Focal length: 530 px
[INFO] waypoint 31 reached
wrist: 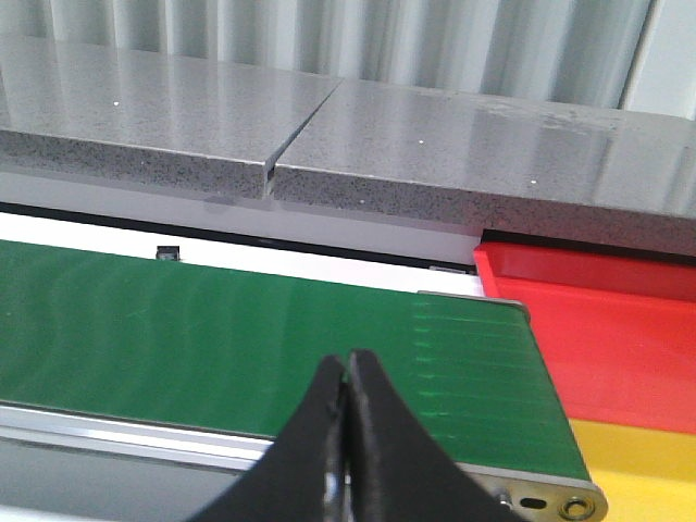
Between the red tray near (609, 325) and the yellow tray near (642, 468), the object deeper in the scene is the red tray.
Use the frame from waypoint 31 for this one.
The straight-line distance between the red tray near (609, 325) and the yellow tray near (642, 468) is 18.0 centimeters.
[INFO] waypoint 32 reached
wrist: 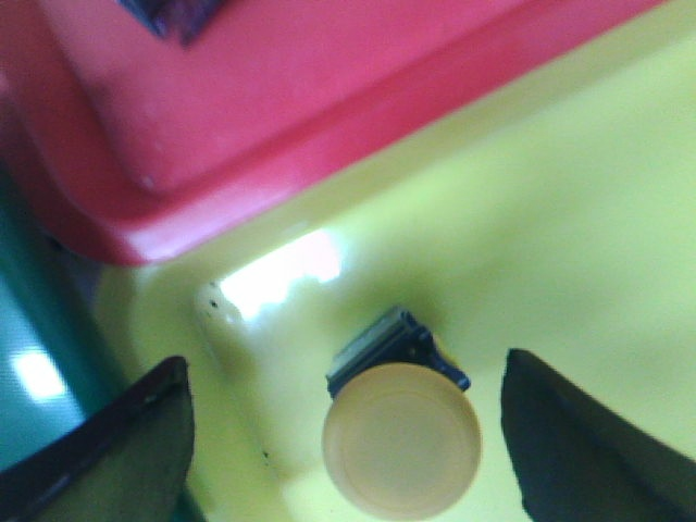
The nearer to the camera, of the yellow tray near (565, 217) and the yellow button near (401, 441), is the yellow button.
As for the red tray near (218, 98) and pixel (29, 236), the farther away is the red tray near (218, 98).
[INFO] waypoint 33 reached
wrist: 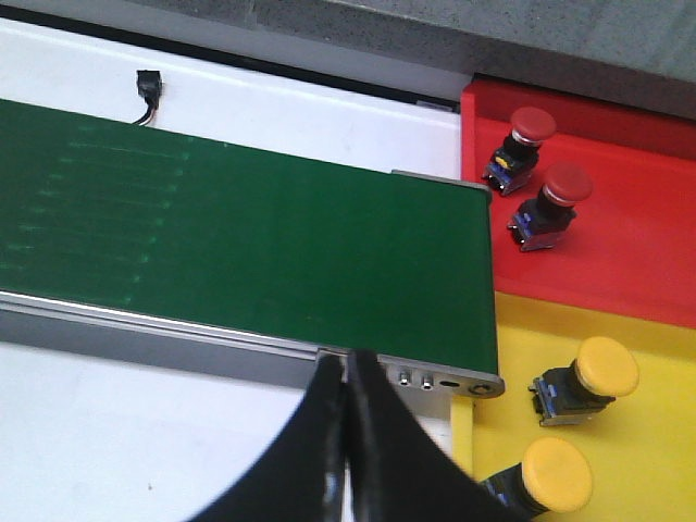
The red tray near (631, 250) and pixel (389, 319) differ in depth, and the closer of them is pixel (389, 319).
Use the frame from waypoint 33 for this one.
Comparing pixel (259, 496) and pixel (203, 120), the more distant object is pixel (203, 120).
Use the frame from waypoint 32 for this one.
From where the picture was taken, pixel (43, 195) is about 16.6 centimeters away.
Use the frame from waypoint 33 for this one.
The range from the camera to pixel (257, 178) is 37.9 centimeters.
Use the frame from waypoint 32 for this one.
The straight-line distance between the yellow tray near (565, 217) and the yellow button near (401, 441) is 11.2 centimeters.
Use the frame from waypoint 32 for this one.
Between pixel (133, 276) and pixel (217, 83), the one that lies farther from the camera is pixel (217, 83).
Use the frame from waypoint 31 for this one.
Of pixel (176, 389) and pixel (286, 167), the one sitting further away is pixel (286, 167).
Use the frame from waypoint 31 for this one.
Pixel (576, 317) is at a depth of 50.0 centimeters.
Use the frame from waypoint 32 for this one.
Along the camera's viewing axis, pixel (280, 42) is 19.8 centimeters out.
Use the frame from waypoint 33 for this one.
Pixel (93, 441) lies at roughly 33.1 centimeters from the camera.
